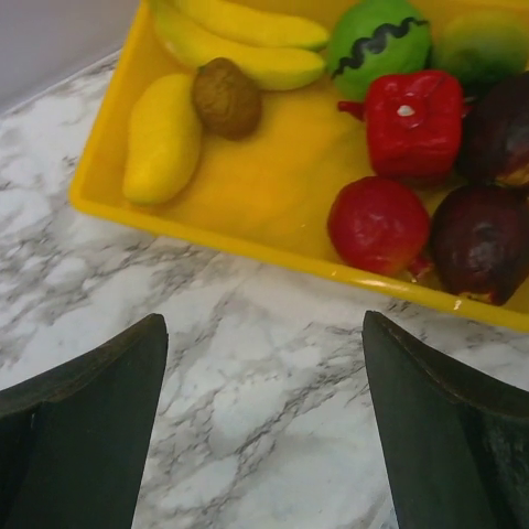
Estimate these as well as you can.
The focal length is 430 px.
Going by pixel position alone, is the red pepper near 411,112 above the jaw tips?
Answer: Yes.
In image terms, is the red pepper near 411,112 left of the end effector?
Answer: no
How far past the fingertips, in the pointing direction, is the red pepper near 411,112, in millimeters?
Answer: Something like 186 mm.
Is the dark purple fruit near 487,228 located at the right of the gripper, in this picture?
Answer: yes
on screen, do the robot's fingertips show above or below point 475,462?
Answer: In the image, the robot's fingertips are above point 475,462.
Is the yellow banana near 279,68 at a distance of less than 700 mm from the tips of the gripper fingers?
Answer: yes
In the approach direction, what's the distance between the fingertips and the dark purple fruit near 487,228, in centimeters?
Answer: 12.4 cm from the fingertips.
